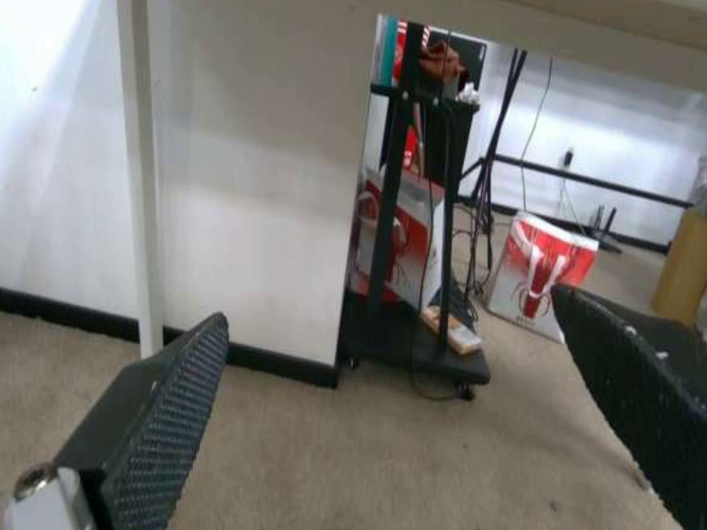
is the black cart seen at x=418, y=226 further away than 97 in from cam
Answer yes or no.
No
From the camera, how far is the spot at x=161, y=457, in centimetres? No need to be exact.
Close to 8 cm.
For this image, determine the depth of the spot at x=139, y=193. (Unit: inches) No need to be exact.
30 in, roughly.
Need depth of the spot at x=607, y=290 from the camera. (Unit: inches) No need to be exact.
Depth: 80 in.
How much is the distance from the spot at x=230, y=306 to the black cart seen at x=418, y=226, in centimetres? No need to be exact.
Roughly 50 cm.
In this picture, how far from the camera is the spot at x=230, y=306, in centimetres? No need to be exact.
About 93 cm.
